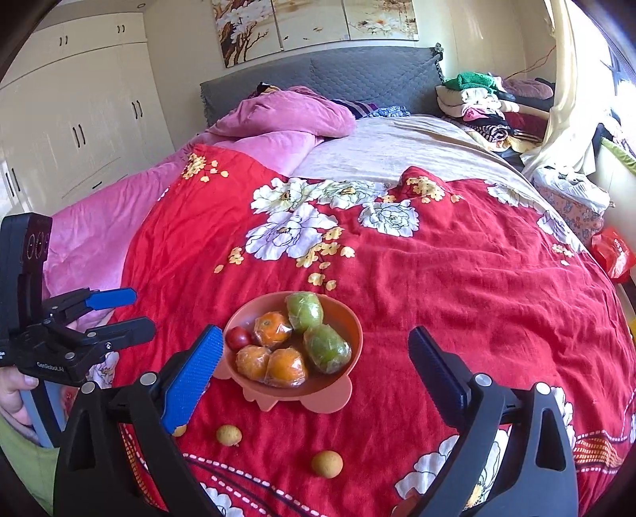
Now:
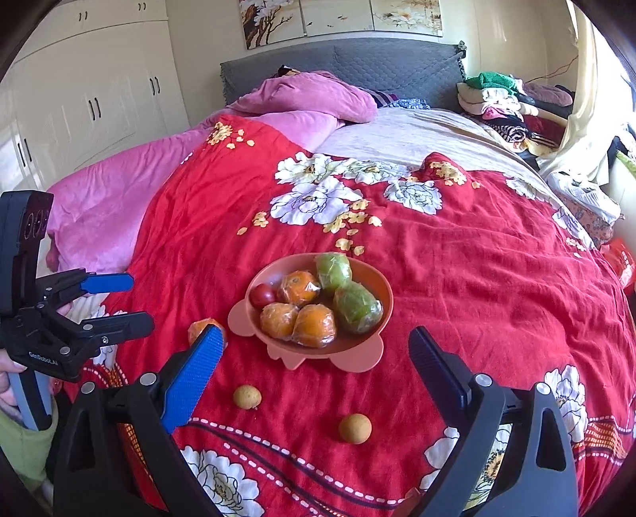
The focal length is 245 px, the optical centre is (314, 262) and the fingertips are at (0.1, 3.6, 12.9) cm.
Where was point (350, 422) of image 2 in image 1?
[321, 459]
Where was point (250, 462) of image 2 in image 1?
[235, 493]
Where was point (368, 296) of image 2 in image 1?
[335, 338]
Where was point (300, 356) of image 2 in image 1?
[273, 399]
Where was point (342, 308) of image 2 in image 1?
[310, 351]
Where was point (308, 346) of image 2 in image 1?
[281, 387]
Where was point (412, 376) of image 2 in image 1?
[380, 415]
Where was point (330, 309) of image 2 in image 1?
[299, 352]
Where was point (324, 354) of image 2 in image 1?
[295, 396]
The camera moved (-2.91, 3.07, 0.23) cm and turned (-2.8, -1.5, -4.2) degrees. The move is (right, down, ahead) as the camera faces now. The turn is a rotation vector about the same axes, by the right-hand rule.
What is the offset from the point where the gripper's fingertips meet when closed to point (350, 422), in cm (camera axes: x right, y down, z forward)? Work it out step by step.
In image 1: (321, 459)
Lens distortion: too large to triangulate
Estimated depth ≈ 15.4 cm
Right of the camera ≈ 2.7 cm
Down from the camera ≈ 12.0 cm
Offset = (right, down, depth) − fingertips = (2.7, 12.0, 15.4) − (0.1, 3.6, 12.9) = (2.6, 8.4, 2.5) cm
Between the fingers? no
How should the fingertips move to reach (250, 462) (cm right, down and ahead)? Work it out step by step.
In image 1: (235, 493)
Lens distortion: too large to triangulate
Estimated depth ≈ 14.4 cm
Right of the camera ≈ -5.3 cm
Down from the camera ≈ 16.4 cm
Offset = (right, down, depth) − fingertips = (-5.3, 16.4, 14.4) − (0.1, 3.6, 12.9) = (-5.4, 12.8, 1.5) cm
Between the fingers? no
